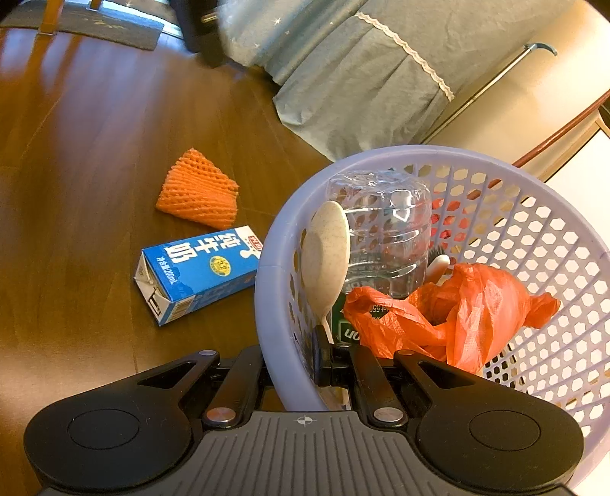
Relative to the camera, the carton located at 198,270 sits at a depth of 8 inches.
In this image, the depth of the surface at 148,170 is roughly 11 inches.
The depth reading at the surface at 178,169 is 10 inches.
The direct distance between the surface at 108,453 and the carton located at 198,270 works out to 7 inches.
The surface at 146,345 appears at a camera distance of 7 inches.
